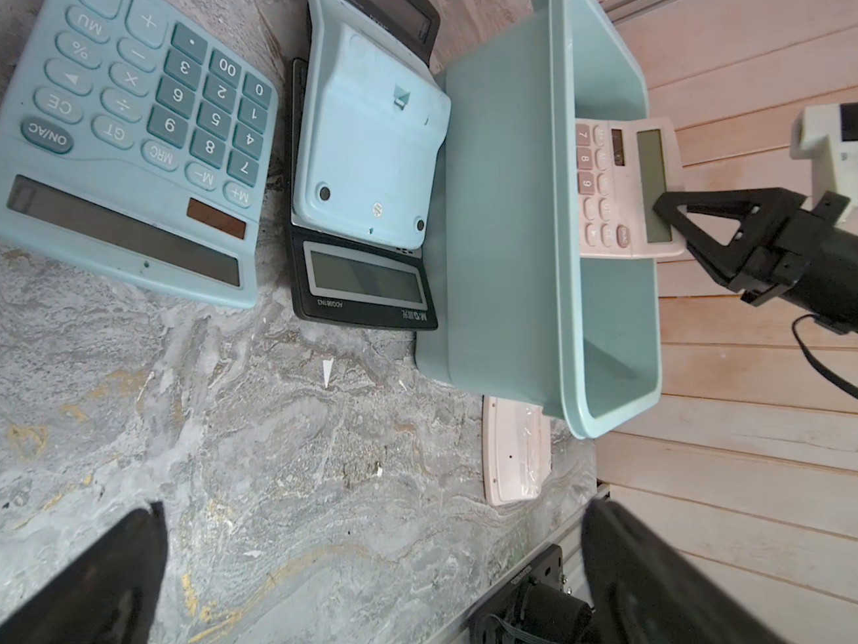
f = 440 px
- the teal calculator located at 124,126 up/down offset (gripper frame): Up 2.1 in
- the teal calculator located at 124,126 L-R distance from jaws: Left 4.4 in
